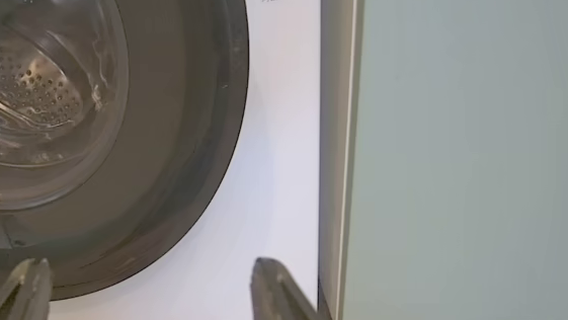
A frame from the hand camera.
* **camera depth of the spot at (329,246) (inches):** 22.4
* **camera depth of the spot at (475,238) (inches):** 23.5
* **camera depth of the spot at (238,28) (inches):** 15.2
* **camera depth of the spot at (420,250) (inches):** 23.3
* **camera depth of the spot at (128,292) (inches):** 21.2
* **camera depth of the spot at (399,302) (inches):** 24.7
